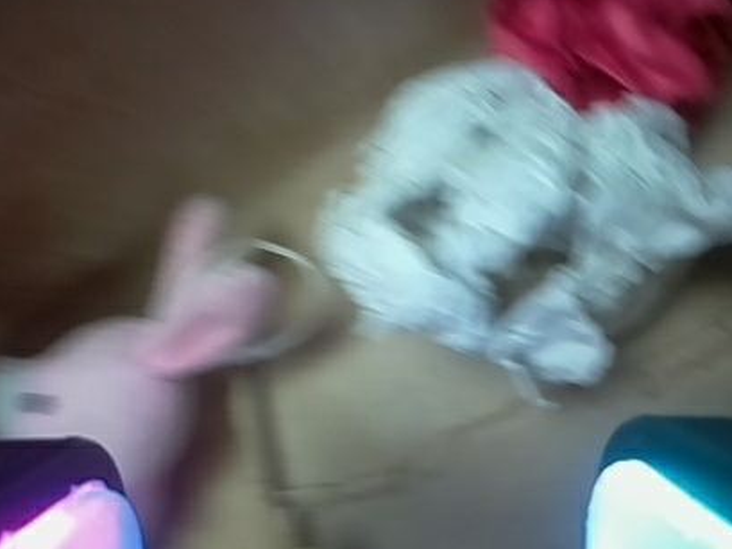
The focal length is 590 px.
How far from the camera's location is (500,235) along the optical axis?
0.265 ft

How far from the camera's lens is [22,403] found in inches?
4.25

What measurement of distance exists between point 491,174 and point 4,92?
0.282ft

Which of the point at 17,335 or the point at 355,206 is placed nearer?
the point at 355,206

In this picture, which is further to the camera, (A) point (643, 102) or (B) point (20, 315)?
(B) point (20, 315)

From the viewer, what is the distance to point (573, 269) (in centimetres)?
8.4

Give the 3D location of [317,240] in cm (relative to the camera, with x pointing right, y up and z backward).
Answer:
(-1.1, 0.8, -13.5)

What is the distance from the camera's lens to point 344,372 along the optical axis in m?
0.13

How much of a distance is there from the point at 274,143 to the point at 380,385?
0.06 meters

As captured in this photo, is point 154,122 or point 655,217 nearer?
point 655,217

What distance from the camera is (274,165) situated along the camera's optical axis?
14.0 cm

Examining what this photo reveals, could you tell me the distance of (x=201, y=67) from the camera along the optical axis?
4.85 inches

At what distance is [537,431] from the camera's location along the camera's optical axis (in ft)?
0.38

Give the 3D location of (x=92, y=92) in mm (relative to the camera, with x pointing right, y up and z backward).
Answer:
(-56, 37, -116)

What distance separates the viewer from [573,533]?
111mm

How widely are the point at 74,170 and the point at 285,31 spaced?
0.184 feet

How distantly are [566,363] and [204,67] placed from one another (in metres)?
0.09

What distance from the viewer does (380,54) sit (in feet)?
0.43

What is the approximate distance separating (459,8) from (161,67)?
0.06m

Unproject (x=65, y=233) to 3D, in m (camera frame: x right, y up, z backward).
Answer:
(-0.072, 0.010, -0.138)

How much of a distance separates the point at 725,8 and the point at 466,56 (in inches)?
2.19
